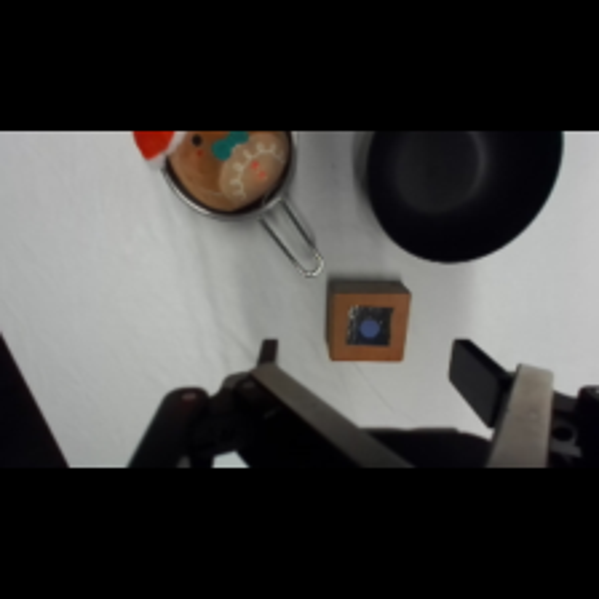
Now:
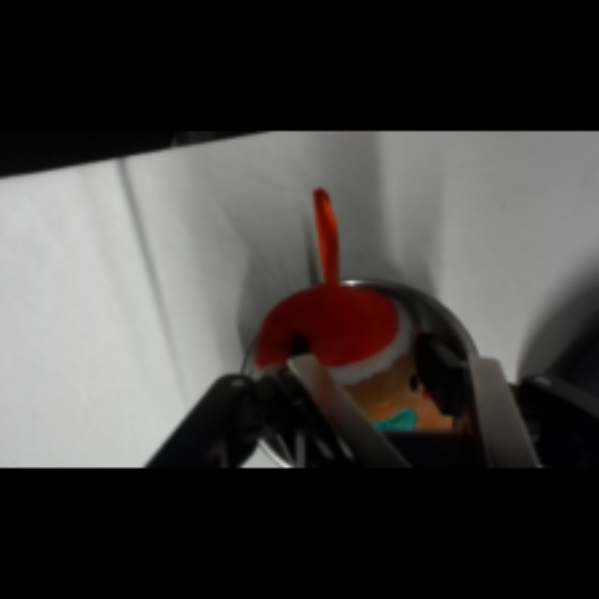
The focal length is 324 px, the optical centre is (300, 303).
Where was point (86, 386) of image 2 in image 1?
[70, 176]
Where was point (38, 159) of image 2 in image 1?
out of view
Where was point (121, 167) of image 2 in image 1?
out of view
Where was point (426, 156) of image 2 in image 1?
out of view
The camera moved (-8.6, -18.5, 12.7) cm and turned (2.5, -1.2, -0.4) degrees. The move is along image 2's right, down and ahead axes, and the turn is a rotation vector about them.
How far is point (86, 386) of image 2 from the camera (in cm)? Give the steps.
Same point in image 1: (70, 176)
Lens distortion: small
Corrected for the turn = (70, 176) rotated by (-2.5, 1.2, 0.4) degrees = (84, 192)
Shift in y = 192 − 386 = -194 px
Pixels from centre = 192 − 303 = -111 px
Depth = (focal length × move down − pixels from centre × move ahead) ÷ shift = (324 × (-18.5) − (-111) × 12.7) ÷ (-194) = (-5994 − (-1409.7)) ÷ (-194) = -4584.3 ÷ (-194) = 23.6 cm
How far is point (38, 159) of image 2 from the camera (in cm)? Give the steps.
Same point in image 1: out of view, so can't triangulate
Depth ≈ 19.1 cm
